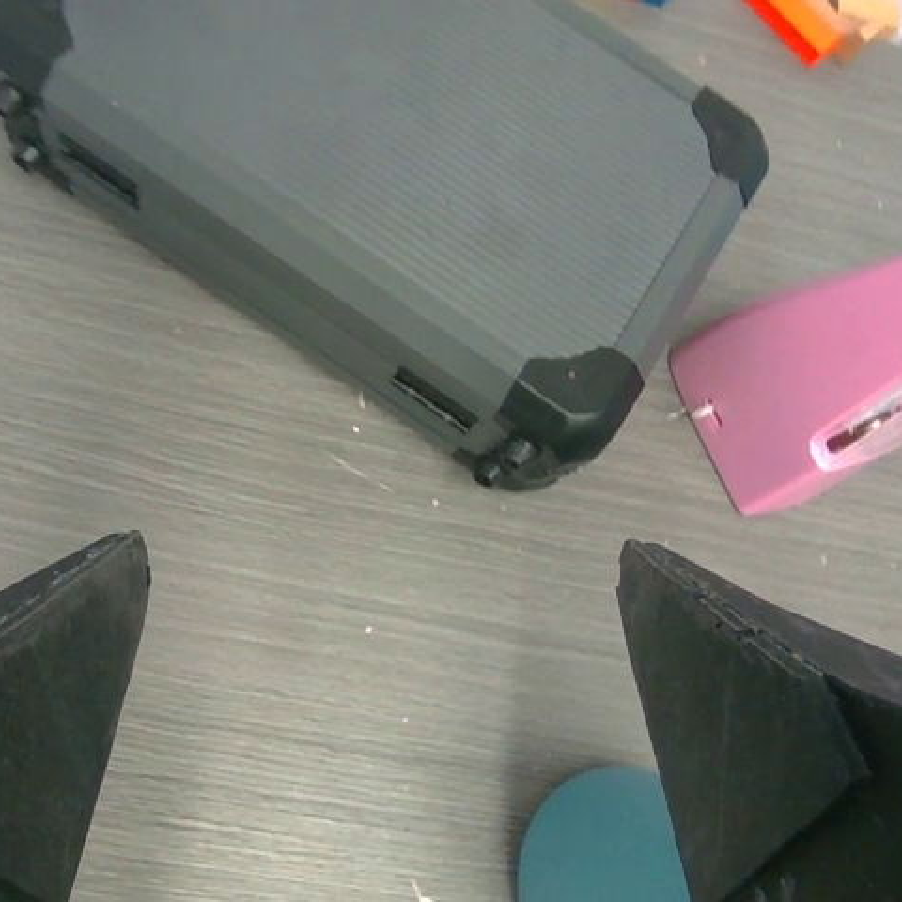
How far off is the pink metronome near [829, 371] from the hand's fingertips? Use millimeters. A rough figure will do.
Answer: 310 millimetres
